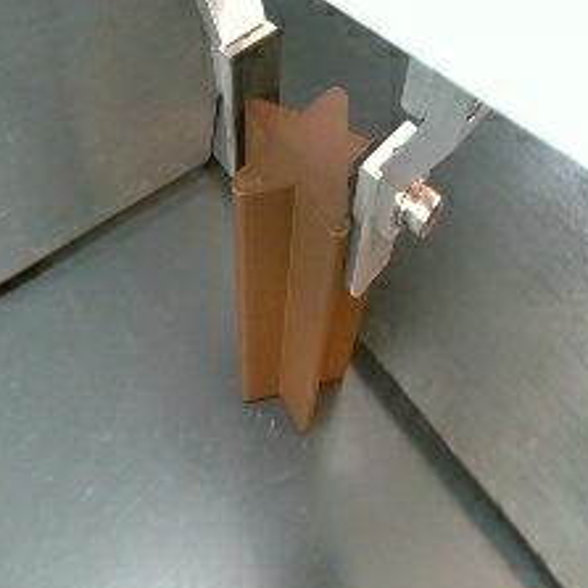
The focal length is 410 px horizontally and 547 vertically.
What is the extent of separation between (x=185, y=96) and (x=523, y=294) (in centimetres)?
20.5

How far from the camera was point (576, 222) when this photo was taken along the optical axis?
17.2 centimetres

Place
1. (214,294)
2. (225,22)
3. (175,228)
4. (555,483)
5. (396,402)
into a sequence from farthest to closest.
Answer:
(175,228) > (214,294) > (396,402) > (555,483) > (225,22)

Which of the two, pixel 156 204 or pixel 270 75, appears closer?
pixel 270 75

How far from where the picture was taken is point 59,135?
22.0 cm

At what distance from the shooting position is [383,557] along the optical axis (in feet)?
0.570

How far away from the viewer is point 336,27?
231mm

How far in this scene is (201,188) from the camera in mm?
267

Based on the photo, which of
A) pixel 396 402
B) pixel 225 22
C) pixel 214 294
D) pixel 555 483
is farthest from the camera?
pixel 214 294

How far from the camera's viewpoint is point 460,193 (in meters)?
0.193

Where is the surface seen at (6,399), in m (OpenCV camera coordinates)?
(-0.137, 0.038, 0.189)

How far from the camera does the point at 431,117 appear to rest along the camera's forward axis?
3.94 inches

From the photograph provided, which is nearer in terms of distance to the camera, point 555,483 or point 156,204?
point 555,483

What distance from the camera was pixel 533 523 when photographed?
170 mm

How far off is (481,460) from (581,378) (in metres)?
0.046

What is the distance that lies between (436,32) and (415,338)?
0.453ft

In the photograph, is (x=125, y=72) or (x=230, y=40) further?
(x=125, y=72)

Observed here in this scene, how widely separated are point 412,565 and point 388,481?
27 millimetres

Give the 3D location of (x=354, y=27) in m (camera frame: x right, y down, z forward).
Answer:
(0.033, -0.109, 0.226)

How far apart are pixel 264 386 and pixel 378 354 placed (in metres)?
0.057

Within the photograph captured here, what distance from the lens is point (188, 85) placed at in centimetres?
25.7

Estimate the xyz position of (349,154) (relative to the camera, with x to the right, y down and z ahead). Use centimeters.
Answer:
(1.8, -3.4, 13.6)

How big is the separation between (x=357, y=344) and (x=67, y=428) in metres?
0.146
